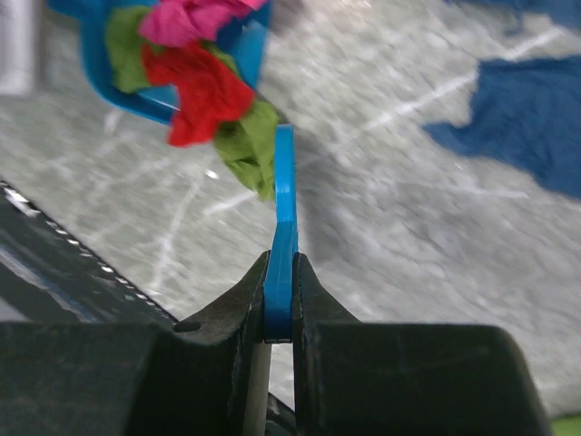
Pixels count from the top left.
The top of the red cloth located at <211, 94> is 35 millimeters above the table.
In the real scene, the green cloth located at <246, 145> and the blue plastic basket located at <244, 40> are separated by 66 millimeters, point to point.
